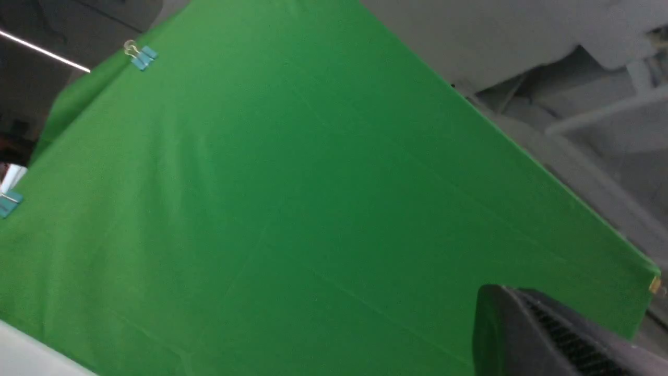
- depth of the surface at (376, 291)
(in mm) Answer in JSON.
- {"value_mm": 443}
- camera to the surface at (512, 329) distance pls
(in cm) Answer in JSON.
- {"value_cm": 8.8}
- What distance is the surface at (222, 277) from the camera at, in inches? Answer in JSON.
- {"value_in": 16.1}
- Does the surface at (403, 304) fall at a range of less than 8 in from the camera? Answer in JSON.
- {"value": false}
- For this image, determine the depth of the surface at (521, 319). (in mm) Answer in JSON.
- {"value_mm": 89}
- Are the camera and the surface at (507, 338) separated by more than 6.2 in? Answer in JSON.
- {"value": false}
